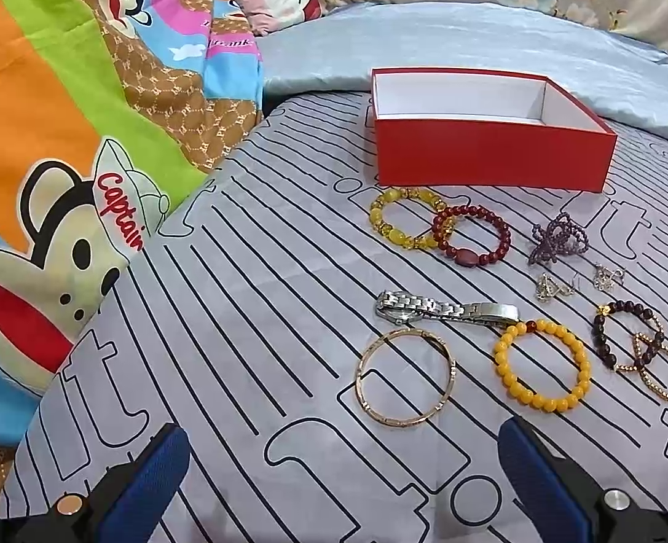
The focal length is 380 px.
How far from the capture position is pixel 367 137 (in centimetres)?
40.9

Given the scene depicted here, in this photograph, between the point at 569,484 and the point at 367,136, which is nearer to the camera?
the point at 569,484

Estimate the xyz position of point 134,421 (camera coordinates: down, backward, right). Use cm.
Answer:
(8.8, -19.5, -12.3)

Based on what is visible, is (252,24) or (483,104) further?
(252,24)

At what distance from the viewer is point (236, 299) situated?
0.848ft

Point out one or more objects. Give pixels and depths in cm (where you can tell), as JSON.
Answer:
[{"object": "gold bangle", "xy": [406, 377]}, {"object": "dark red bead bracelet", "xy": [472, 237]}, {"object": "empty red box", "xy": [491, 150], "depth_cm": 29.7}, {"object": "yellow bead bracelet", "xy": [541, 366]}, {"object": "silver watch", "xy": [445, 308], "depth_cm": 23.1}]

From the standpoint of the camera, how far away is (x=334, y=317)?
0.239m

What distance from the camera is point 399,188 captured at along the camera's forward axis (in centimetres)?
33.2

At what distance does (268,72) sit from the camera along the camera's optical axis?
0.550 metres

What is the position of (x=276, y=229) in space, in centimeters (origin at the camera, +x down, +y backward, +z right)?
(-3.5, -30.6, -4.7)

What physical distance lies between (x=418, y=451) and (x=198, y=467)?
0.386 feet

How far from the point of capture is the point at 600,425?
158 mm

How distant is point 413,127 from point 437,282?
0.439 feet

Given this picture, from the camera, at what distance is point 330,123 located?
0.447 metres

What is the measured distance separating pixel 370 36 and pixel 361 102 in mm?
329

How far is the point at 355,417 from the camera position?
0.189 meters

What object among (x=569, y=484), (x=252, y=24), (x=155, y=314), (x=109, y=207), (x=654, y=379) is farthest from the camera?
(x=252, y=24)

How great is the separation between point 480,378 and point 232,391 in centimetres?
14.4
